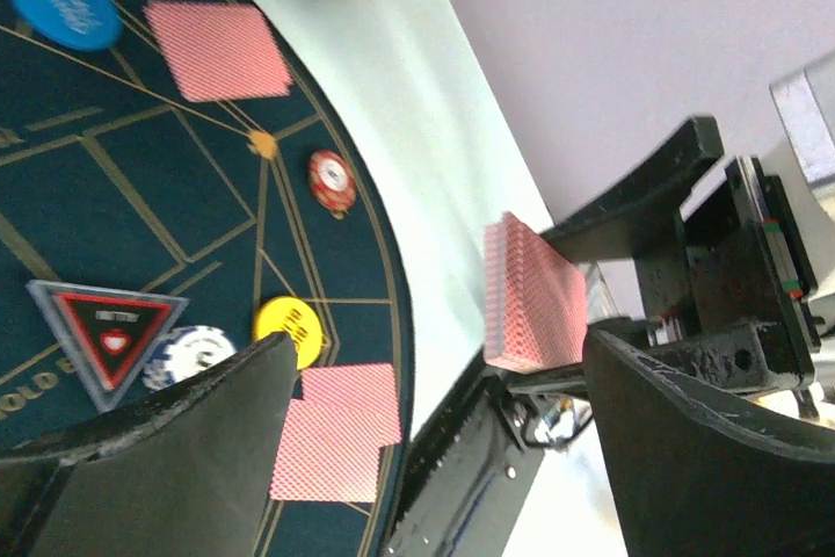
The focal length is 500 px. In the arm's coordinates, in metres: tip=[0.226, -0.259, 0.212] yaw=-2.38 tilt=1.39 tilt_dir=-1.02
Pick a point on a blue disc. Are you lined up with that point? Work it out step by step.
Blue disc: pixel (86, 28)
Where the gripper would land if lowered straight down: (160, 409)
Gap right in the picture ≈ -0.090 m
Gap up in the picture ≈ 0.207 m
Picture right, in the arm's axes = (cos(yaw), sin(yaw)) = (cos(-2.38), sin(-2.38)) = (-0.724, -0.690)
Picture up, in the arm's axes = (-sin(yaw), cos(yaw)) = (0.690, -0.724)
Move = gap right · picture right + gap up · picture up = -0.090 · (-0.724, -0.690) + 0.207 · (0.690, -0.724) = (0.208, -0.088) m
New position = tip + move = (0.226, -0.259) + (0.208, -0.088) = (0.434, -0.347) m
Distance to move = √(0.208² + (-0.088)²) = 0.226 m
Lined up (within 0.02 m)? 0.226 ≥ 0.02, so no
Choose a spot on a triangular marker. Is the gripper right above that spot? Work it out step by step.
Triangular marker: pixel (106, 322)
Where the gripper would land if lowered straight down: (160, 409)
Gap right in the picture ≈ -0.039 m
Gap up in the picture ≈ 0.039 m
Picture right, in the arm's axes = (cos(yaw), sin(yaw)) = (cos(-2.38), sin(-2.38)) = (-0.724, -0.690)
Picture up, in the arm's axes = (-sin(yaw), cos(yaw)) = (0.690, -0.724)
Move = gap right · picture right + gap up · picture up = -0.039 · (-0.724, -0.690) + 0.039 · (0.690, -0.724) = (0.055, -0.001) m
New position = tip + move = (0.226, -0.259) + (0.055, -0.001) = (0.281, -0.260) m
Distance to move = √(0.055² + (-0.001)²) = 0.055 m
Lined up (within 0.02 m)? 0.055 ≥ 0.02, so no
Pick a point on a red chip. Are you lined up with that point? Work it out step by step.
Red chip: pixel (332, 179)
Where the gripper would land if lowered straight down: (160, 409)
Gap right in the picture ≈ 0.086 m
Gap up in the picture ≈ 0.192 m
Picture right, in the arm's axes = (cos(yaw), sin(yaw)) = (cos(-2.38), sin(-2.38)) = (-0.724, -0.690)
Picture up, in the arm's axes = (-sin(yaw), cos(yaw)) = (0.690, -0.724)
Move = gap right · picture right + gap up · picture up = 0.086 · (-0.724, -0.690) + 0.192 · (0.690, -0.724) = (0.070, -0.198) m
New position = tip + move = (0.226, -0.259) + (0.070, -0.198) = (0.296, -0.457) m
Distance to move = √(0.070² + (-0.198)²) = 0.210 m
Lined up (within 0.02 m)? 0.210 ≥ 0.02, so no
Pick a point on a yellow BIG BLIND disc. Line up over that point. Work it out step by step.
Yellow BIG BLIND disc: pixel (287, 316)
Where the gripper would land if lowered straight down: (160, 409)
Gap right in the picture ≈ 0.066 m
Gap up in the picture ≈ 0.071 m
Picture right, in the arm's axes = (cos(yaw), sin(yaw)) = (cos(-2.38), sin(-2.38)) = (-0.724, -0.690)
Picture up, in the arm's axes = (-sin(yaw), cos(yaw)) = (0.690, -0.724)
Move = gap right · picture right + gap up · picture up = 0.066 · (-0.724, -0.690) + 0.071 · (0.690, -0.724) = (0.001, -0.097) m
New position = tip + move = (0.226, -0.259) + (0.001, -0.097) = (0.227, -0.356) m
Distance to move = √(0.001² + (-0.097)²) = 0.097 m
Lined up to begin with (within 0.02 m)? 0.097 ≥ 0.02, so no
